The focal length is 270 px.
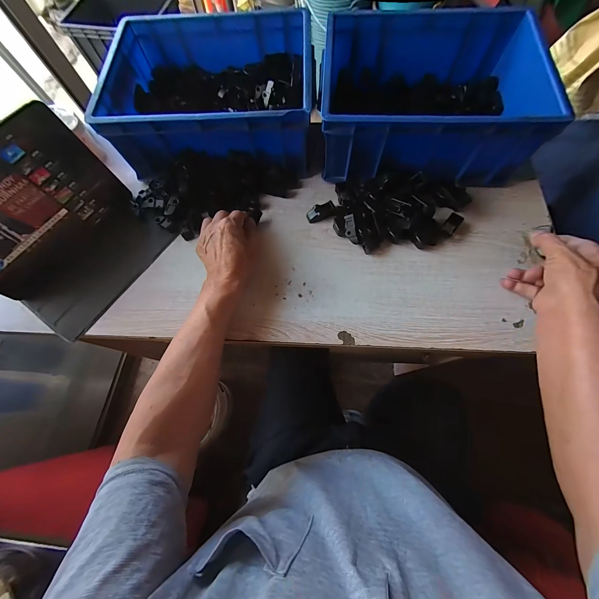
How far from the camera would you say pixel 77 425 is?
107.1 cm

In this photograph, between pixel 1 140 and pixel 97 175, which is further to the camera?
pixel 97 175

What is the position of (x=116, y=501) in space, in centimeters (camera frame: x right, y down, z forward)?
(-16.3, 18.0, 23.7)

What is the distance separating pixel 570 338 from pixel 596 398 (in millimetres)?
63

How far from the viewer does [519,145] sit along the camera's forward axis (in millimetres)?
396

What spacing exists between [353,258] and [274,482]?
369 mm

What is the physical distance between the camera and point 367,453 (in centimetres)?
38.9

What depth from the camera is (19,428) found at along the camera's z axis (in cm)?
88.2

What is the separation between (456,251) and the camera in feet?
1.446

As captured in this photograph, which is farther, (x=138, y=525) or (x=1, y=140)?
(x=1, y=140)

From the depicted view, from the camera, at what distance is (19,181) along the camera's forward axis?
0.383m

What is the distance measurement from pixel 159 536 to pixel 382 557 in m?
0.195

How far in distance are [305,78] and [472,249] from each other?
0.382 meters

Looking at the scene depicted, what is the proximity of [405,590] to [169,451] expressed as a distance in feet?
0.819

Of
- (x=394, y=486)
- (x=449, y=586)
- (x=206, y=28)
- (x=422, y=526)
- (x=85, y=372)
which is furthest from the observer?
(x=85, y=372)

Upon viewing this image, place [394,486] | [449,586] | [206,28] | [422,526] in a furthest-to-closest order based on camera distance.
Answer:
[206,28] > [394,486] > [422,526] > [449,586]

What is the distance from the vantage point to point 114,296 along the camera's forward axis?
0.438 m

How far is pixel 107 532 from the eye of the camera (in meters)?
0.217

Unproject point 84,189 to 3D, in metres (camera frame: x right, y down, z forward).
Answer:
(-0.356, -0.183, 0.443)

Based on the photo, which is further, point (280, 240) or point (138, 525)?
point (280, 240)

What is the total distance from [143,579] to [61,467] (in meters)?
0.758

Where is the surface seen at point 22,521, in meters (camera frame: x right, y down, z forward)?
(-0.653, 0.523, 0.626)

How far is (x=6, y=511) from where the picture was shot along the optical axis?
598 millimetres
